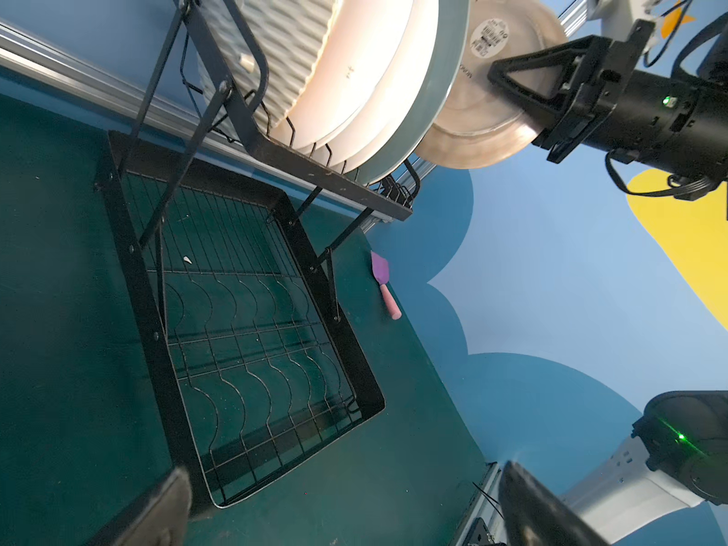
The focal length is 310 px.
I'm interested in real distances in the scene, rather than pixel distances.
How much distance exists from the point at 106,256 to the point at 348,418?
1.234ft

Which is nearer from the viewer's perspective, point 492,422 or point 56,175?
point 56,175

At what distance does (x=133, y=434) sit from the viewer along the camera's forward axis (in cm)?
25.7

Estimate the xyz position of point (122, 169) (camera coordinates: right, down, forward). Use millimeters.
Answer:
(-258, -102, 319)

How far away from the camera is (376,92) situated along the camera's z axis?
24.5 centimetres

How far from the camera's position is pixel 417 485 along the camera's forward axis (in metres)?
0.498

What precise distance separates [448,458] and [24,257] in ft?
2.308

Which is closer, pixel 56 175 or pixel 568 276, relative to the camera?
pixel 56 175

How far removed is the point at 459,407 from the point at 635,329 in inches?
15.44

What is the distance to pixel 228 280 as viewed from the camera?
1.425 ft

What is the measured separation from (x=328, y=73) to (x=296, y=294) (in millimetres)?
362

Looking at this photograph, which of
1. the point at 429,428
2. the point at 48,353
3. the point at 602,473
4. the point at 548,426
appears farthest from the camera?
the point at 548,426

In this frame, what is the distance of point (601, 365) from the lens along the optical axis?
2.151ft

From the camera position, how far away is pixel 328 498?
365mm

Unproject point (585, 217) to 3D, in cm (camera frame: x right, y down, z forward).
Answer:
(46.4, -10.4, 69.0)

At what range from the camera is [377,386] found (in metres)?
0.449

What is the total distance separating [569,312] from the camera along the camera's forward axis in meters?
0.689
